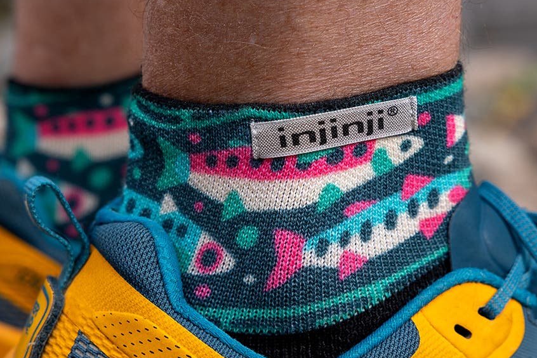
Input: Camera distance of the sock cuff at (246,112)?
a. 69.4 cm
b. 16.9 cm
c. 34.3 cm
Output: c
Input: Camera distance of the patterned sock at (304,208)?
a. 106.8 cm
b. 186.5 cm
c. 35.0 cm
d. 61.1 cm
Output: c
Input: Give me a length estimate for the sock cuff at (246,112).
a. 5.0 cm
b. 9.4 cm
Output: b
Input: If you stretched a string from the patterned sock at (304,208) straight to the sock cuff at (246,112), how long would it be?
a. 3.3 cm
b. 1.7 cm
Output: a
